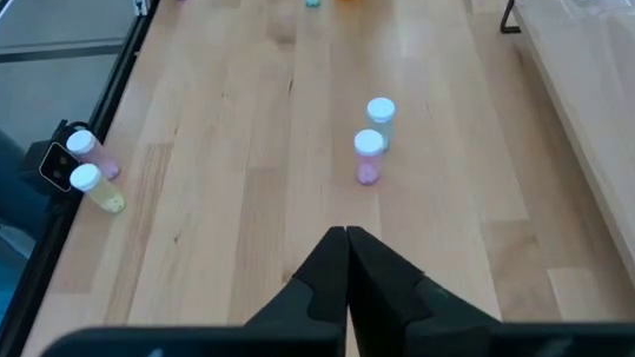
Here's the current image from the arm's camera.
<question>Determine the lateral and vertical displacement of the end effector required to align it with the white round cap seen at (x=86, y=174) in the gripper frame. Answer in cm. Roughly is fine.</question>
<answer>left 23 centimetres and down 7 centimetres</answer>
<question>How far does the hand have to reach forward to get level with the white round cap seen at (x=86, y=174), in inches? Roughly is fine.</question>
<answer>about 10 inches</answer>
